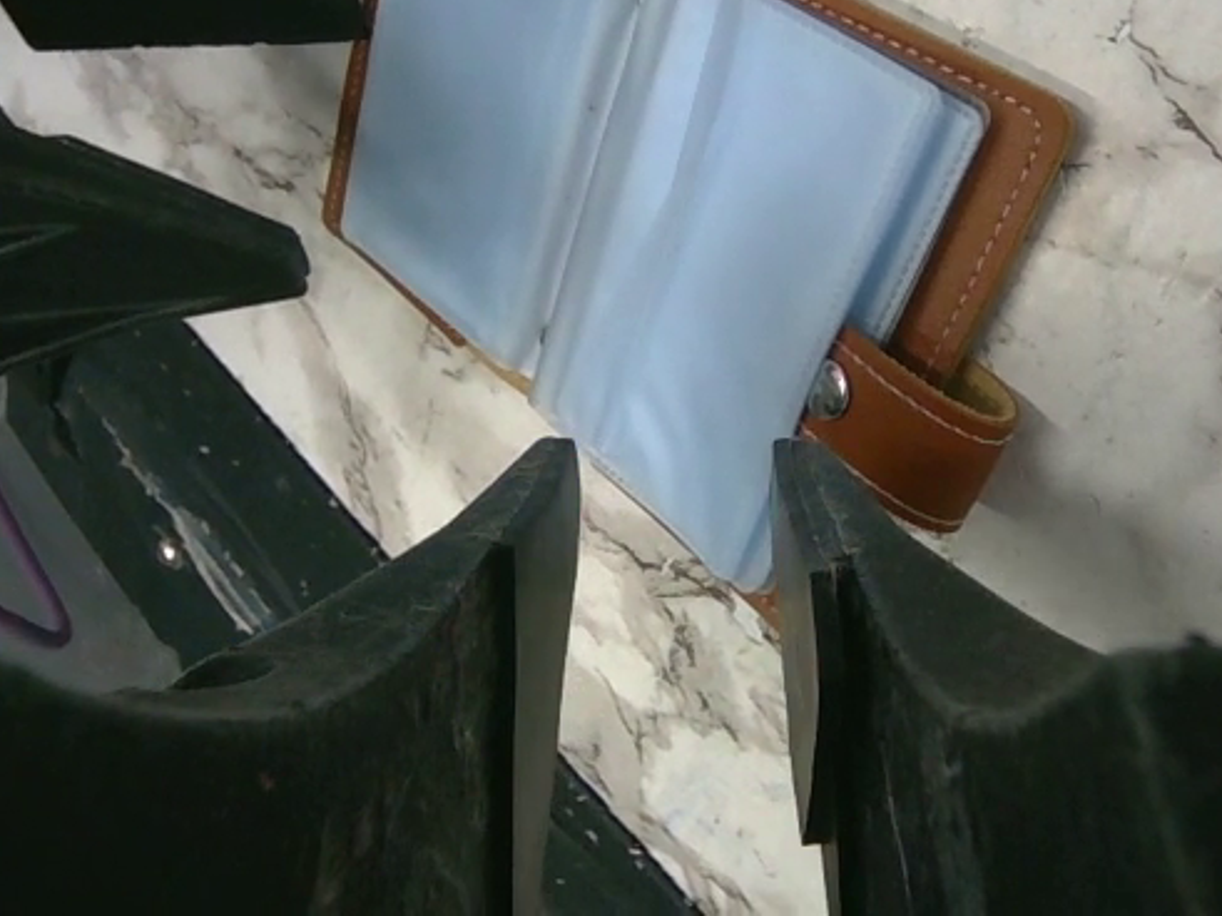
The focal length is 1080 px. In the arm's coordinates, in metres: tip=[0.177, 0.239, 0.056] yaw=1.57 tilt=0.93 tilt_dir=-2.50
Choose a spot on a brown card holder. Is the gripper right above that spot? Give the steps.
Brown card holder: pixel (914, 411)
Spot straight below the gripper: (798, 415)
Gap right in the picture: about 0.021 m
Gap up in the picture: about 0.004 m
Picture right, in the arm's axes = (cos(yaw), sin(yaw)) = (cos(1.57), sin(1.57)) = (0.001, 1.000)
Picture up, in the arm's axes = (-sin(yaw), cos(yaw)) = (-1.000, 0.001)
Move = gap right * picture right + gap up * picture up = 0.021 * (0.001, 1.000) + 0.004 * (-1.000, 0.001) = (-0.004, 0.021) m
Target = tip + move = (0.177, 0.239) + (-0.004, 0.021) = (0.173, 0.260) m
Distance to move = sqrt((-0.004)^2 + 0.021^2) = 0.021 m
Lined up (within 0.02 m)? 0.021 >= 0.02, so no
